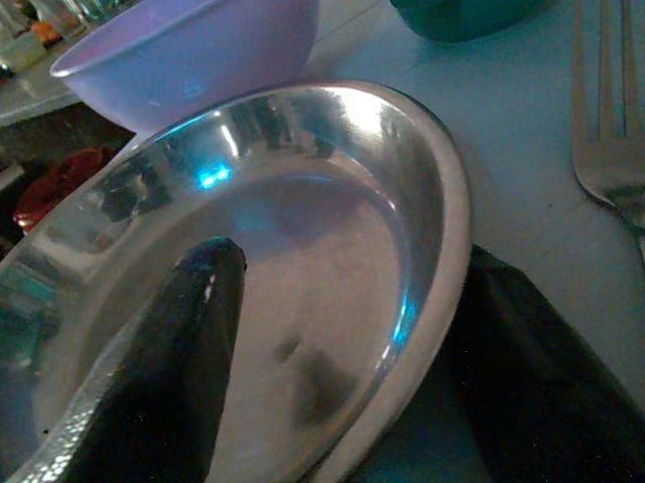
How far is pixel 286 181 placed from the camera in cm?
16.6

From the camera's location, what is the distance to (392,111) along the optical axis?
118 mm

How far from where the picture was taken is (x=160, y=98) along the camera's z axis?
17.8cm

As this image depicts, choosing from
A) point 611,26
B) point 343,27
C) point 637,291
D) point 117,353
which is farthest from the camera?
point 343,27

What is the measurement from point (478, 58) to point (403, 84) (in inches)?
1.29

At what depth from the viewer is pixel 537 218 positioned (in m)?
0.107

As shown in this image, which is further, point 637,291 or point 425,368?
point 637,291

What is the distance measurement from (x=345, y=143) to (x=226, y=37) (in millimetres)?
67

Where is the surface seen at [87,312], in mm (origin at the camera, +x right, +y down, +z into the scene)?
(-97, 31, 168)

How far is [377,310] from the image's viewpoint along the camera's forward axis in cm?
11.1

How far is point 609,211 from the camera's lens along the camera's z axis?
3.95 inches

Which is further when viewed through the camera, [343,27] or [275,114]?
[343,27]

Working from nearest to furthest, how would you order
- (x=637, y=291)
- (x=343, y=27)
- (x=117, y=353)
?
(x=117, y=353) → (x=637, y=291) → (x=343, y=27)

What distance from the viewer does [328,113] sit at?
0.477ft

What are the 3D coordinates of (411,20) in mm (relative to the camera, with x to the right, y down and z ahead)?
(41, -100, 187)

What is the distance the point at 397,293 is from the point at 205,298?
0.058 meters

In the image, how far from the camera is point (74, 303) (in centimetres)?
16.8

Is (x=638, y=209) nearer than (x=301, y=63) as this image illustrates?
Yes

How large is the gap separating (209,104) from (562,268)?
5.99 inches

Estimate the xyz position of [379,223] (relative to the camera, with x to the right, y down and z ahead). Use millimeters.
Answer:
(18, -4, 129)

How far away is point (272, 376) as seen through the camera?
0.371 feet

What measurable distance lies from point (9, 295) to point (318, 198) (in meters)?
0.126

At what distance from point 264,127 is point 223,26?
0.041m
